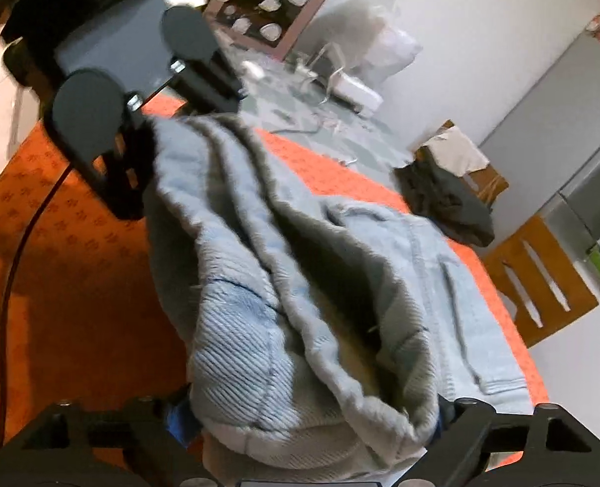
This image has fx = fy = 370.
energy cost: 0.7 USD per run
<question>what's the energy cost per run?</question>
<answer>The energy cost is 0.7 USD per run.</answer>
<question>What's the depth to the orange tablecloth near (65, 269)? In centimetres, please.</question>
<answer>about 22.6 cm</answer>
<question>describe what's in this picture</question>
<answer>A wrist-camera view of grippers holding a piece of faded denim clothing over a patterned table cover, with a dark cloth, a plastic bag and wooden chair backs behind.</answer>
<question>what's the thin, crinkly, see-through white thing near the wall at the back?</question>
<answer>It looks like a plastic bag.</answer>
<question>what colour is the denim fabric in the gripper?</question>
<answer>Light blue-grey</answer>
